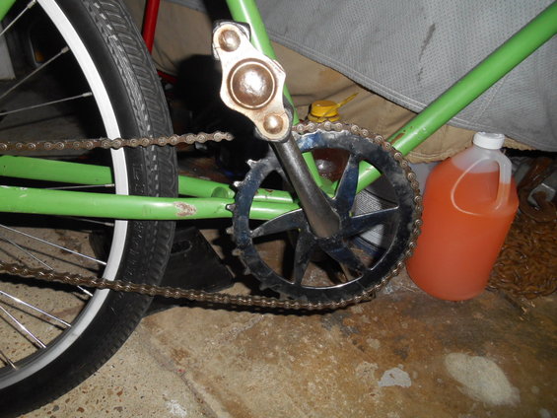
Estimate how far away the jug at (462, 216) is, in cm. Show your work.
Edges: (486, 133), (447, 300)
Physical span ≈ 29.9 cm
Span in pixels = sqrt((486 - 447)^2 + (300 - 133)^2) = 171 px
Focal length ≈ 420 px
Depth = focal length * physical span / span in pixels = 420 * 29.9 / 171 = 73.4 cm
